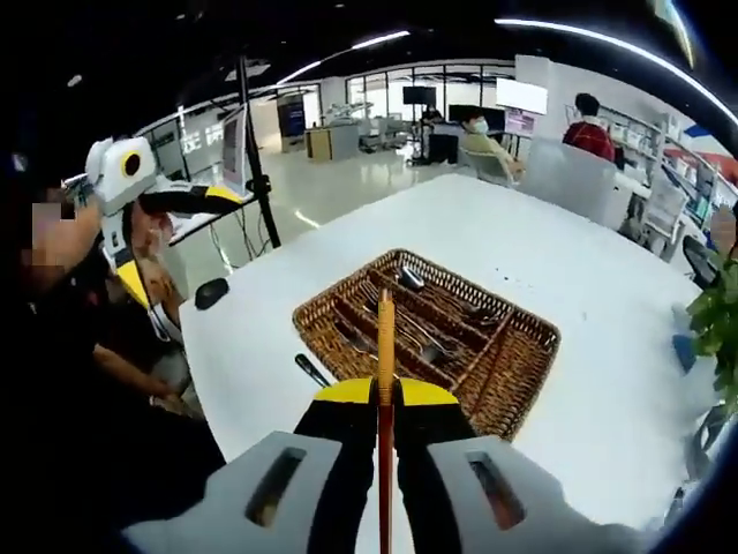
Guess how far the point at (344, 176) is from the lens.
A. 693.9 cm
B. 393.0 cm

B

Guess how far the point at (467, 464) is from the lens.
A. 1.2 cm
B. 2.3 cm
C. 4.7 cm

C

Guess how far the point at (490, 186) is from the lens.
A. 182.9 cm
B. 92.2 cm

B

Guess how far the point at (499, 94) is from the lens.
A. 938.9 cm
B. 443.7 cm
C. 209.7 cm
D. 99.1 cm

C

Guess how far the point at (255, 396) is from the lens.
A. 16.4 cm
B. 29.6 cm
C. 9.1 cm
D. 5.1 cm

B

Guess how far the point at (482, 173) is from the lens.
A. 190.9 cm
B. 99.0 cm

A

